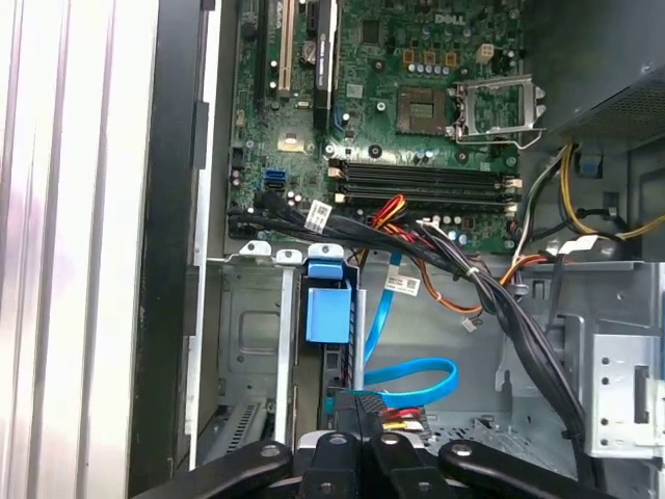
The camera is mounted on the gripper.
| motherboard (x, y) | <416, 104> |
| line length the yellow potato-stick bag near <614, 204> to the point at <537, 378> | no yellow potato-stick bag in view |
